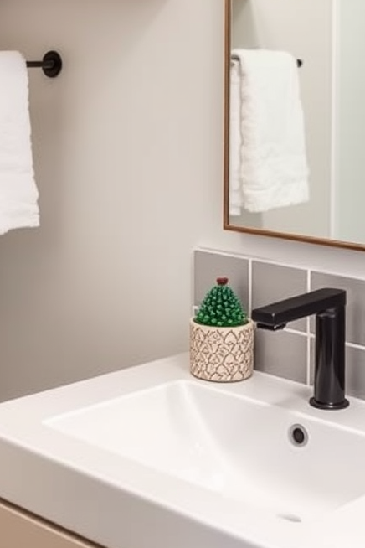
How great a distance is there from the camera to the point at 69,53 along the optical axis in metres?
2.04

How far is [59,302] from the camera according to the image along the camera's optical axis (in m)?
2.14

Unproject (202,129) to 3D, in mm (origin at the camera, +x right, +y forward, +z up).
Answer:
(32, 1848, 233)

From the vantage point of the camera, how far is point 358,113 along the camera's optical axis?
5.33 ft

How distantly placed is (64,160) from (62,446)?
74cm

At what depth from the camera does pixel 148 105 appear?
1.92 metres

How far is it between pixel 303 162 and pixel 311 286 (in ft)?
0.60

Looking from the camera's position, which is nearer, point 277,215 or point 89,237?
point 277,215

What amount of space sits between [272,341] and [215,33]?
49cm

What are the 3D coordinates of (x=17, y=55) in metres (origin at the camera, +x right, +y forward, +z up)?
(-0.29, 2.01, 0.39)

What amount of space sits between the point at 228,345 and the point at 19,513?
413 mm

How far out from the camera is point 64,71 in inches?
81.0

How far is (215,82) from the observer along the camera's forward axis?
1.81 meters

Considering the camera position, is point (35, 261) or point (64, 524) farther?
point (35, 261)

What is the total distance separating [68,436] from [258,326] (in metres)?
0.34

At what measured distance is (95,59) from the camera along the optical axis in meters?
2.00

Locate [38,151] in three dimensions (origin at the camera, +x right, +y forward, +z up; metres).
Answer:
(-0.27, 2.13, 0.23)

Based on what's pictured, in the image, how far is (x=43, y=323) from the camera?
7.14ft

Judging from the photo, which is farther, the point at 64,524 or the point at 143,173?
the point at 143,173

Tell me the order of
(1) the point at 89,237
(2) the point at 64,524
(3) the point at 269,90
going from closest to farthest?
1. (2) the point at 64,524
2. (3) the point at 269,90
3. (1) the point at 89,237

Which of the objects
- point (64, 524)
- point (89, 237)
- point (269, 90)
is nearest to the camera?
point (64, 524)

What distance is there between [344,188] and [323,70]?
17 centimetres

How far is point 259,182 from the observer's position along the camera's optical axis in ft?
5.77
